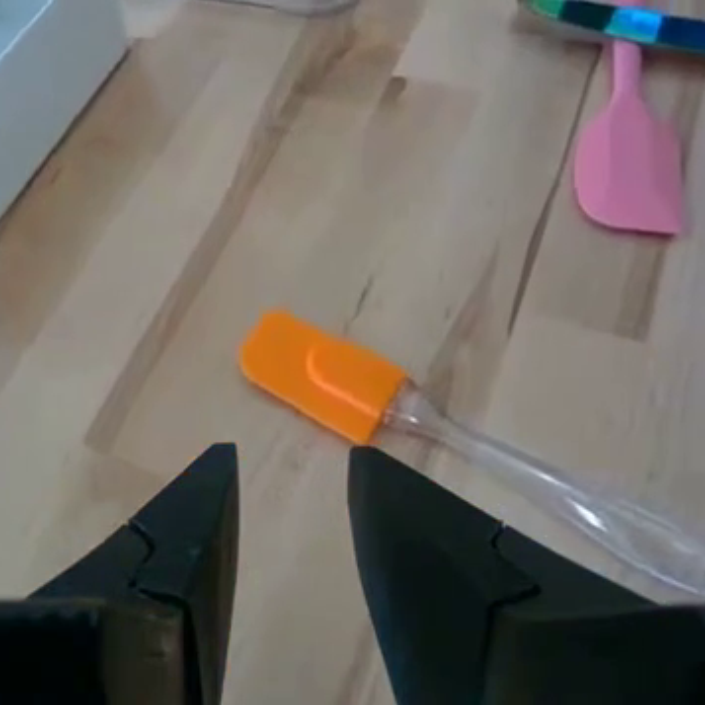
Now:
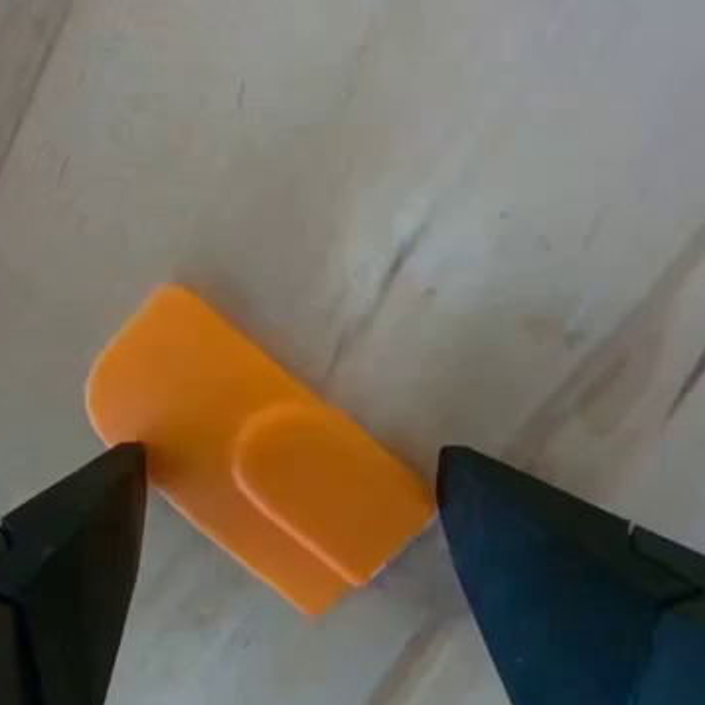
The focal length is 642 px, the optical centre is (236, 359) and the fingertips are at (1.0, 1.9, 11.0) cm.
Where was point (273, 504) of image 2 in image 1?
[328, 382]
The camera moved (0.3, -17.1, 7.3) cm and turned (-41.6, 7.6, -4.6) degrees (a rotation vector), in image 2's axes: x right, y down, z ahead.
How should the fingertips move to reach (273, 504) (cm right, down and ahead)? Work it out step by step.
Match in image 1: (328, 382)
Lens distortion: small
With the camera's turn undone = (328, 382) rotated by (41.6, -7.6, 4.6) degrees = (272, -161)
Disparity in y = -161 - 504 = -665 px
Pixels from centre = -161 - 359 = -520 px
Depth = (focal length × move down - pixels from centre × move ahead) / disparity = (642 × (-17.1) - (-520) × 7.3) / (-665) = (-10978.2 - (-3796)) / (-665) = -7182.2 / (-665) = 10.8 cm
Right of the camera = (x - centre x) × depth / focal length = (273 - 236) × 10.8 / 642 = 0.6 cm
Down from the camera = (y - centre y) × depth / focal length = (504 - 359) × 10.8 / 642 = 2.4 cm
From the fingertips = (right, down, depth) - fingertips = (0.6, 2.4, 10.8) - (1.0, 1.9, 11.0) = (-0.4, 0.5, -0.2) cm
Would the fingertips close on that exact spot? yes
